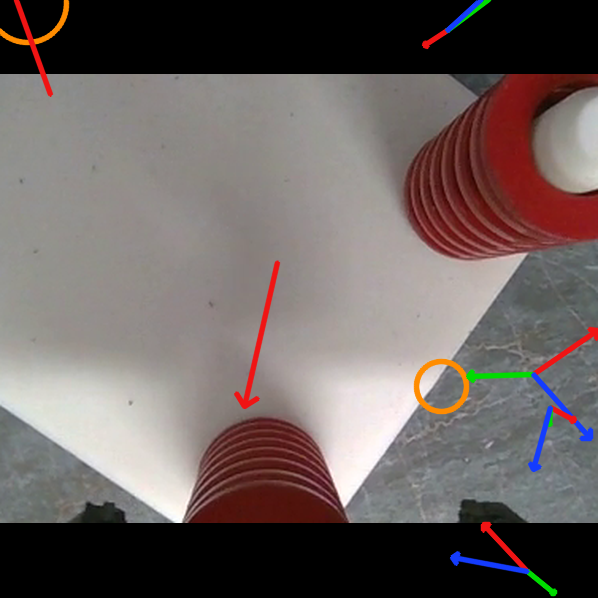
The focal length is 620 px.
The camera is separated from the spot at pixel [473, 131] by 0.096 metres.
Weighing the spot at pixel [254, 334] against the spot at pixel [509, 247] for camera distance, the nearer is the spot at pixel [509, 247].
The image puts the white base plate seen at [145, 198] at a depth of 0.140 metres.
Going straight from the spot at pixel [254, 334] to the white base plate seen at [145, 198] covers 0.039 metres.
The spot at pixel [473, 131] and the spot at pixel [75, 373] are 0.098 metres apart.
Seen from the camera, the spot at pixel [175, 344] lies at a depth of 0.140 metres.
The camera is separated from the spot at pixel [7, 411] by 0.153 metres.
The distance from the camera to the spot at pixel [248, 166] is 0.141 metres.
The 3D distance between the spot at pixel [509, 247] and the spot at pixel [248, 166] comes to 0.062 metres.
